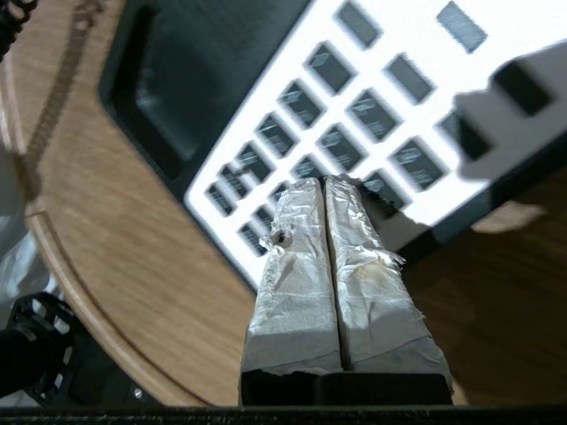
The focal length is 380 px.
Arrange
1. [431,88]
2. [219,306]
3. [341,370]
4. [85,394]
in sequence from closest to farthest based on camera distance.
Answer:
1. [341,370]
2. [431,88]
3. [219,306]
4. [85,394]

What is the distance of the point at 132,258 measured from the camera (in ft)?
0.803

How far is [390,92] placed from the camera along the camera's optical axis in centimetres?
10.4

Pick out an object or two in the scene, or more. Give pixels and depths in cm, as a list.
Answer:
- keypad [370,118]: 11.0 cm

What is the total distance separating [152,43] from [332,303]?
12.6cm

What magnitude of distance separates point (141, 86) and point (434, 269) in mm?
149

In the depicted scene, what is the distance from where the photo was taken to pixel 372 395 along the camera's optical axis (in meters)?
0.065

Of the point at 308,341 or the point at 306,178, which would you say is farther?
the point at 306,178

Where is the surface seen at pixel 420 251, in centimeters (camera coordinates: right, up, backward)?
(4.3, -1.2, -12.0)

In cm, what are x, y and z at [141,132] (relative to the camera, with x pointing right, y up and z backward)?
(-6.5, 3.7, -17.5)

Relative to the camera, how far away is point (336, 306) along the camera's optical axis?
84 millimetres

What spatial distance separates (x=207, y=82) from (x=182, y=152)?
4.0 cm

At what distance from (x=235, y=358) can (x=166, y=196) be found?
0.334 feet

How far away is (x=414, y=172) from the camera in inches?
4.33

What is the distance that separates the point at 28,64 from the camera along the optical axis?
0.236 m

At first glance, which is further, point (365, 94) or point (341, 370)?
point (365, 94)

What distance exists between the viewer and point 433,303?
161 millimetres

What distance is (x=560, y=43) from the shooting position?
81 mm
